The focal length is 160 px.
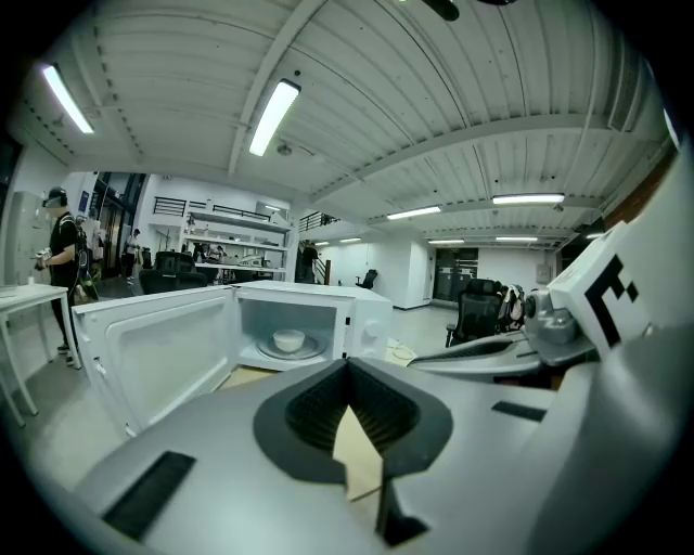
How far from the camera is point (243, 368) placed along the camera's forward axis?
1.392ft

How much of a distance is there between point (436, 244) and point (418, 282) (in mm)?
1613

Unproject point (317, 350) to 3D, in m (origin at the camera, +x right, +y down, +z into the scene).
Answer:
(-0.098, 0.251, 0.529)

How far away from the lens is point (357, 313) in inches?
16.34

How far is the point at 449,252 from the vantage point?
522.7 cm

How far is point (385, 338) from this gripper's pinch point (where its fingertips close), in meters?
0.342

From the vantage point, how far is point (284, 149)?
1670mm

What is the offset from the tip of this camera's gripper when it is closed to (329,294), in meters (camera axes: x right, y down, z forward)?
(-0.053, -0.008, 0.326)

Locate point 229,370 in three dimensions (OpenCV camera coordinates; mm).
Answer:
(-329, 262, 368)

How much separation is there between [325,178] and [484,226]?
4642mm

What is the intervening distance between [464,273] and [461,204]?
2721mm

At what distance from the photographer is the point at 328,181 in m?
3.081

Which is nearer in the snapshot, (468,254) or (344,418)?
(344,418)

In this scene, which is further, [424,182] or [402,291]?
[402,291]

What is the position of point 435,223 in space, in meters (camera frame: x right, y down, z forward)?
(2.707, -1.631, 4.482)

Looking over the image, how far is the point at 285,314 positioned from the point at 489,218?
5.154m

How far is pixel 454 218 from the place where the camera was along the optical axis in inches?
152.68

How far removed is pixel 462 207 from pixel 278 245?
13.839 ft

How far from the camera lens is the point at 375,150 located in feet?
6.788

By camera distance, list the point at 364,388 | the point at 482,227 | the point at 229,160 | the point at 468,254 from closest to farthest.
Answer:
the point at 364,388, the point at 229,160, the point at 482,227, the point at 468,254

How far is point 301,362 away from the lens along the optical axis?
0.447 metres

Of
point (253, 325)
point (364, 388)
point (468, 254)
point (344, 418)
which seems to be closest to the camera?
point (364, 388)

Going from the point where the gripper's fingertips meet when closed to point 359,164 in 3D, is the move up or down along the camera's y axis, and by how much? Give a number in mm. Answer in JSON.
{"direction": "up", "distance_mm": 1981}

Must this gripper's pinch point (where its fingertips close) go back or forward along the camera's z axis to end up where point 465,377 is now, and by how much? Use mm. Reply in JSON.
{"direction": "back", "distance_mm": 30}

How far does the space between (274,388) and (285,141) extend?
8.651 feet

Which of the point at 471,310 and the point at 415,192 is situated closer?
the point at 471,310

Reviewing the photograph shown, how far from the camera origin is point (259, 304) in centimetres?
61.6
